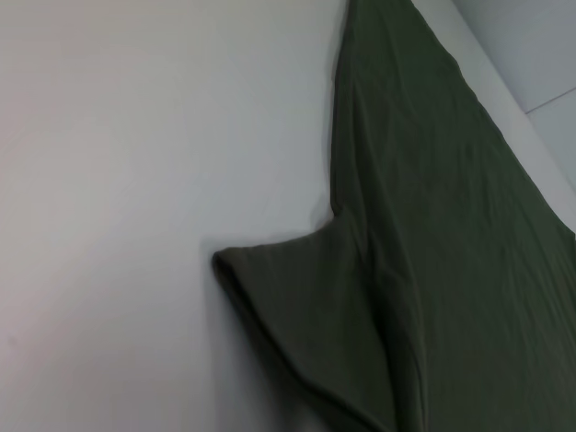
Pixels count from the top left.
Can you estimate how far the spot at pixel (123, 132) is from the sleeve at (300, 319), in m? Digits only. 0.099
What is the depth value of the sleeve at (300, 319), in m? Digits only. 0.225
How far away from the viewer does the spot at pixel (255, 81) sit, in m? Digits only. 0.282
